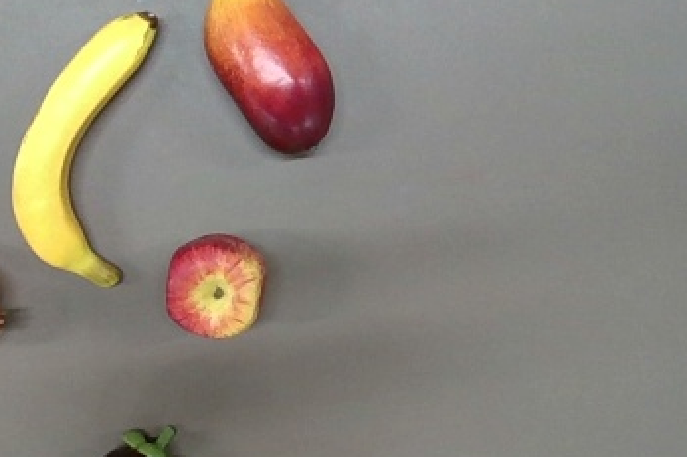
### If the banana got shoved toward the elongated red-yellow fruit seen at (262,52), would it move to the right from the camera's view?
yes

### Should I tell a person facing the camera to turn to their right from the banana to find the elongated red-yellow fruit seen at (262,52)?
no

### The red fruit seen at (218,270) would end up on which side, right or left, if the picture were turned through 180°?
right

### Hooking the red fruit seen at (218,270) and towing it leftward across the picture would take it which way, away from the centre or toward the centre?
away from the centre

